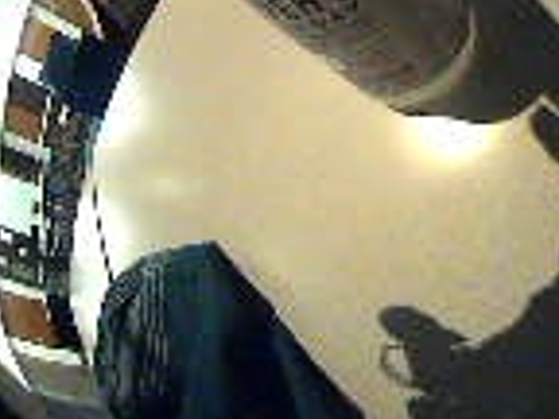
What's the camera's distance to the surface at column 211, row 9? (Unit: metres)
0.342
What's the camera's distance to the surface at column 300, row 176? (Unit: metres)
0.215
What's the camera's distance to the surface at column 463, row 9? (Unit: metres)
0.086
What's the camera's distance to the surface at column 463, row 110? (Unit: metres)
0.127
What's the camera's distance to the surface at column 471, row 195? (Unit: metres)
0.132
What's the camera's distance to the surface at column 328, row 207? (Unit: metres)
0.198
